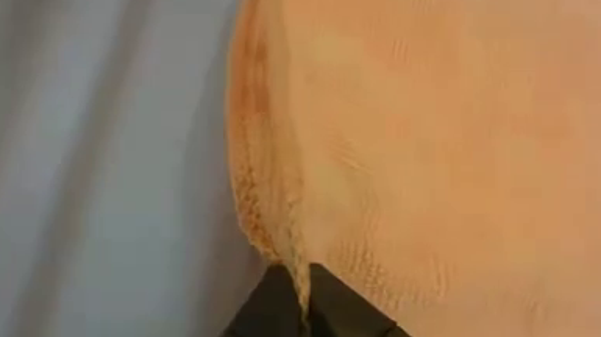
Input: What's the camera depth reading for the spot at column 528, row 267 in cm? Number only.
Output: 15
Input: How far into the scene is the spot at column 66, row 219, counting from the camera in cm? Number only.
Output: 13
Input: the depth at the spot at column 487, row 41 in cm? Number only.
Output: 17
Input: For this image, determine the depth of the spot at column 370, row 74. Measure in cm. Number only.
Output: 15
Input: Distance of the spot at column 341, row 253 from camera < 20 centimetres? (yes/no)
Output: yes
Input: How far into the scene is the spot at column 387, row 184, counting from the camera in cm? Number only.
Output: 15
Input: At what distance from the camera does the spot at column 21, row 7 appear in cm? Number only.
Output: 14
